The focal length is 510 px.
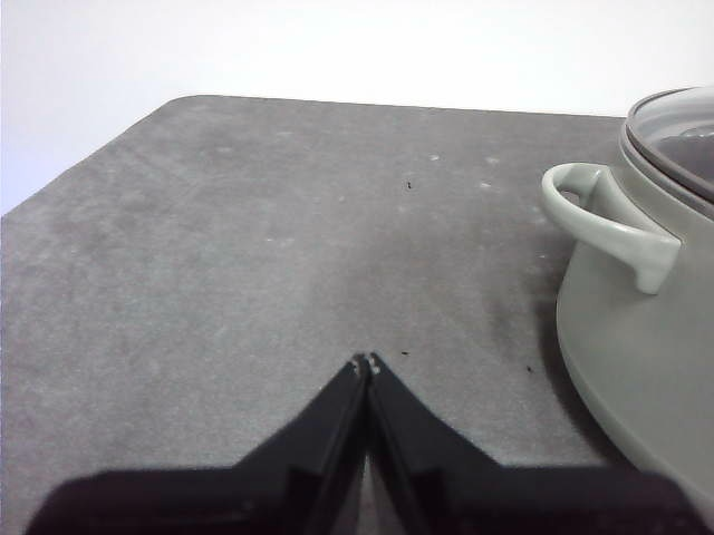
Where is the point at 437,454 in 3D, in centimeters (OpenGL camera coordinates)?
(1.2, -3.0, -8.2)

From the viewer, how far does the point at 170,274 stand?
368mm

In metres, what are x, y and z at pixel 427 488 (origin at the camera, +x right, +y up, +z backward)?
(0.008, -0.027, -0.063)

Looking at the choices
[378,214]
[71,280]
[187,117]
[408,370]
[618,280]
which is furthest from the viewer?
[187,117]

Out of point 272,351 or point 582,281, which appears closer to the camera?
point 582,281

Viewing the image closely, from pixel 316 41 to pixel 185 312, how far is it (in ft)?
1.684

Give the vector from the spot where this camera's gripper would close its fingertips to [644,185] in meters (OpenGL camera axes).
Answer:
(0.113, 0.060, -0.074)

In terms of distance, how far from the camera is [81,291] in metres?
0.349

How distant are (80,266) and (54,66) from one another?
53.5cm

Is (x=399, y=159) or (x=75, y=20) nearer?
(x=399, y=159)

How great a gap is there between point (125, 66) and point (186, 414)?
0.658 m

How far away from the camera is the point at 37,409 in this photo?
26.4 centimetres

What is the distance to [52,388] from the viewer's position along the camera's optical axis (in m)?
0.276

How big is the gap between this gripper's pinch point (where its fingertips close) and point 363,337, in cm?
18.5

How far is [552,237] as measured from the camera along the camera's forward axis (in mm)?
428

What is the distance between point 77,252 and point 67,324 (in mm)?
92

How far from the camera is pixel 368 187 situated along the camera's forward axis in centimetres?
50.4

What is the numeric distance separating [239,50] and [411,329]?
568 millimetres

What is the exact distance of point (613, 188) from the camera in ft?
0.738

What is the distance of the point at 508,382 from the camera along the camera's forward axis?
289mm

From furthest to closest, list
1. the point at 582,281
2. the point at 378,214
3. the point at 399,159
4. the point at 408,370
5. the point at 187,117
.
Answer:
the point at 187,117 → the point at 399,159 → the point at 378,214 → the point at 408,370 → the point at 582,281

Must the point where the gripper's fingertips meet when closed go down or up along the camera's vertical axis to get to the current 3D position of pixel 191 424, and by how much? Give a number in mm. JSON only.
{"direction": "down", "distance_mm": 53}

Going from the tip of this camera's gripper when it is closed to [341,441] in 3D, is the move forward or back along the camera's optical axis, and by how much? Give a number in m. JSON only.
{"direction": "back", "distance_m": 0.043}

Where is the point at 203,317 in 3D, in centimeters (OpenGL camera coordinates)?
(-10.5, -3.2, -32.9)

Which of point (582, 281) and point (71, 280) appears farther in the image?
point (71, 280)

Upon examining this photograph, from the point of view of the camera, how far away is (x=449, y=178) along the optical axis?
52.5 centimetres

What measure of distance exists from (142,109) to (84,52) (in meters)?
0.105
